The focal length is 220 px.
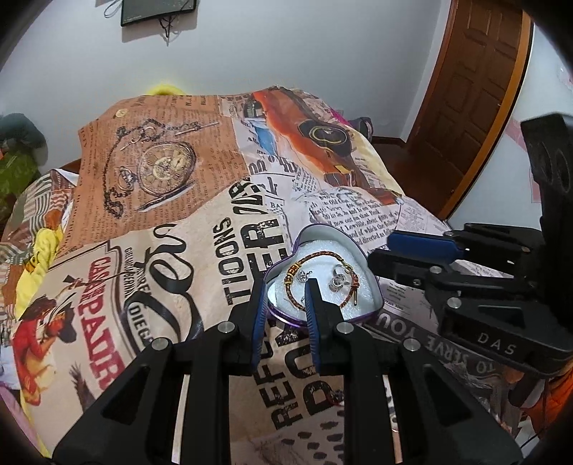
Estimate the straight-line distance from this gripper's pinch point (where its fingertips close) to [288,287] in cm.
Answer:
4.5

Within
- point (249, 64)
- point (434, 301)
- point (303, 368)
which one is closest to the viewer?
point (434, 301)

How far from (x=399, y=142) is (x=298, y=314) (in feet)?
7.592

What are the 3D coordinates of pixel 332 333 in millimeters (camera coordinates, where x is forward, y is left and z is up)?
(79, -18, -40)

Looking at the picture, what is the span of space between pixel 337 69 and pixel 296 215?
148.1cm

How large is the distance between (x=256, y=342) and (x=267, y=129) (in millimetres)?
550

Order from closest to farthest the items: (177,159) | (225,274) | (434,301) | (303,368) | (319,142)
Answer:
1. (434,301)
2. (303,368)
3. (225,274)
4. (177,159)
5. (319,142)

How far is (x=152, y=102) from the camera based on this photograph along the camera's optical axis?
0.449 metres

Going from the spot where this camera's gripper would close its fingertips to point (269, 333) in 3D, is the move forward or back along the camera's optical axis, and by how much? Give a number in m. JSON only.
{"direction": "forward", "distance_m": 0.038}

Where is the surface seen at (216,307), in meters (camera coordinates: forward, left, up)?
(0.173, 0.061, -0.066)

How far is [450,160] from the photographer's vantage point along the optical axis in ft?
4.709

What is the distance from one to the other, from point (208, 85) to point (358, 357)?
138.6cm

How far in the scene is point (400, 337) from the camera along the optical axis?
0.556 feet

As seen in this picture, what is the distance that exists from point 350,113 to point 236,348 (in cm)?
183.9

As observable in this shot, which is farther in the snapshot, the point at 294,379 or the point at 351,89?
the point at 351,89

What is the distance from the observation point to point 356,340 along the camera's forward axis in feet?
0.233

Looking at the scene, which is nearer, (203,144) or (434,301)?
(434,301)

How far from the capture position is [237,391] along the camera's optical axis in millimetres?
124

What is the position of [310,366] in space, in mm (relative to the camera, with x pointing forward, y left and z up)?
(153, -19, -110)

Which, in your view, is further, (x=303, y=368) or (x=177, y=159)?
(x=177, y=159)

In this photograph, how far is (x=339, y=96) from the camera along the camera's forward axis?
1.382m

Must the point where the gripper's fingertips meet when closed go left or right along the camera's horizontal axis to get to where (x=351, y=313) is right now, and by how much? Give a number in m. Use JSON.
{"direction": "right", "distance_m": 0.053}

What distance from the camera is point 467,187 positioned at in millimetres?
878

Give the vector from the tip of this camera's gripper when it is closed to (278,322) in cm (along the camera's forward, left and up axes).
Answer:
(4.6, 0.7, -4.4)

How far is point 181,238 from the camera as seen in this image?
0.248 metres

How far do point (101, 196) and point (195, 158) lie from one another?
0.723 ft

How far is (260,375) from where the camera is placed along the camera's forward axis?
0.136m
